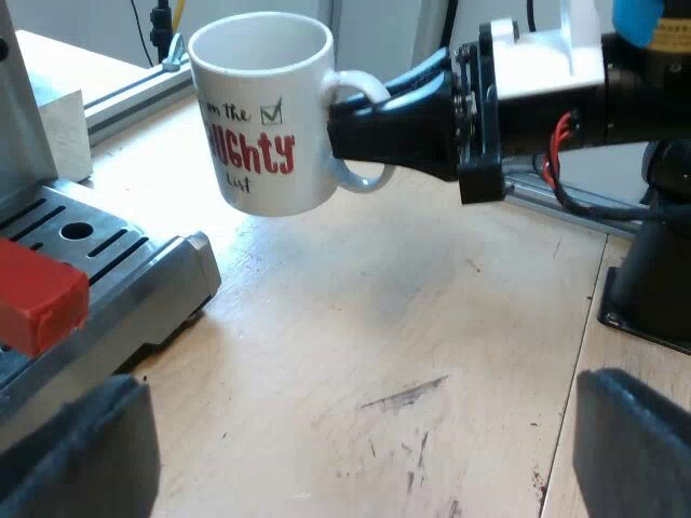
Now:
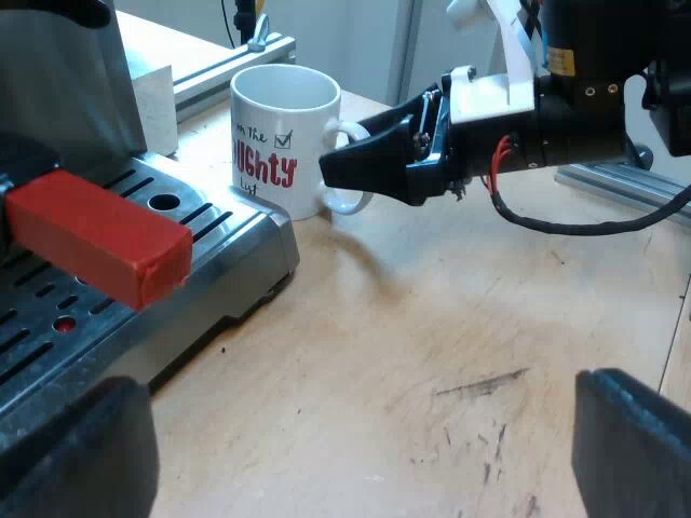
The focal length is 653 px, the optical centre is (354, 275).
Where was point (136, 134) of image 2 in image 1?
[47, 161]
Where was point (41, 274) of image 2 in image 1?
out of view
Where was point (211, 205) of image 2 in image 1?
[126, 231]
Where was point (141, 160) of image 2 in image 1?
[52, 188]
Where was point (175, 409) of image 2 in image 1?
hidden
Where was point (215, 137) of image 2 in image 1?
[132, 158]
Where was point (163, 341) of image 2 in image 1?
[79, 374]
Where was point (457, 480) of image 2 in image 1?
[382, 491]
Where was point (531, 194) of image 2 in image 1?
[448, 205]
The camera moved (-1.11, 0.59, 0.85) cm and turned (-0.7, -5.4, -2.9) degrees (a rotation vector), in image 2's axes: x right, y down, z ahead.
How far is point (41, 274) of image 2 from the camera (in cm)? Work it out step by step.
Same point in image 1: out of view, so can't triangulate
Depth ~ 35.2 cm
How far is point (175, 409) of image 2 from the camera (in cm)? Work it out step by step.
Same point in image 1: hidden, so can't triangulate
Depth ~ 36.3 cm
